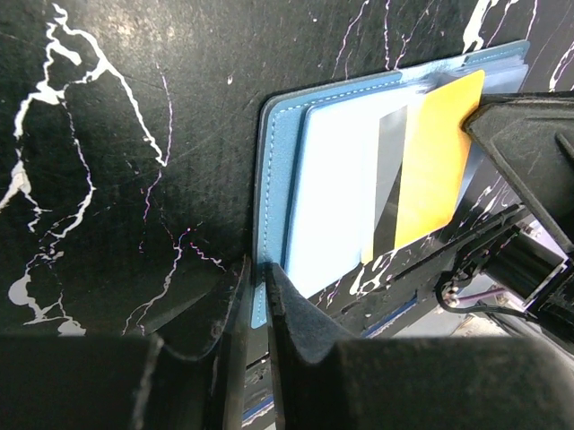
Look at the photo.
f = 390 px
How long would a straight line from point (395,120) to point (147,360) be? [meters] 0.126 m.
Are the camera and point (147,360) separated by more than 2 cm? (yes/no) Yes.
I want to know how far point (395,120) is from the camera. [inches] 5.6 in.
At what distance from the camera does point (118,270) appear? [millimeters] 108 mm.
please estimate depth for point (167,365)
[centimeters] 4.1 cm.
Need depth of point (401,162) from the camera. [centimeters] 16.0 cm.
